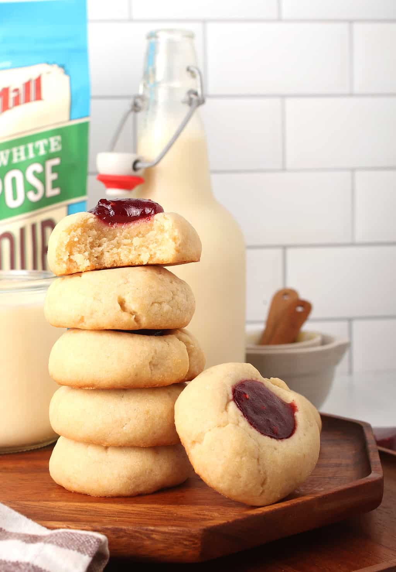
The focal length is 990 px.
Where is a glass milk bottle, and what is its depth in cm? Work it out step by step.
Location: (193, 197)
Endpoints: (152, 32), (232, 359)
Size in pixels = √((232 − 152)² + (359 − 32)²) = 337 px
True size ≈ 16.1 cm
Depth = focal length × true size ÷ size in pixels = 990 × 16.1 ÷ 337 = 47.3 cm
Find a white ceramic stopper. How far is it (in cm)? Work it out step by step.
Location: (117, 163)
Endpoints: (96, 161), (143, 169)
Size in pixels = √((143 − 96)² + (169 − 161)²) = 48 px
True size ≈ 2.3 cm
Depth = focal length × true size ÷ size in pixels = 990 × 2.3 ÷ 48 = 47.4 cm
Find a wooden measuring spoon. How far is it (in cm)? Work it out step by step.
Location: (276, 311)
Endpoints: (260, 344), (288, 288)
Size in pixels = √((288 − 260)² + (344 − 288)²) = 63 px
True size ≈ 3.5 cm
Depth = focal length × true size ÷ size in pixels = 990 × 3.5 ÷ 63 = 55.0 cm
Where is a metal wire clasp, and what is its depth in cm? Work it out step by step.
Location: (138, 106)
Endpoints: (111, 150), (202, 83)
Size in pixels = √((202 − 111)² + (150 − 83)²) = 113 px
True size ≈ 5.5 cm
Depth = focal length × true size ÷ size in pixels = 990 × 5.5 ÷ 113 = 48.2 cm
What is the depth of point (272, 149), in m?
0.62
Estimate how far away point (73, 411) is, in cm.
37.3
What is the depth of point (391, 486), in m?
0.40
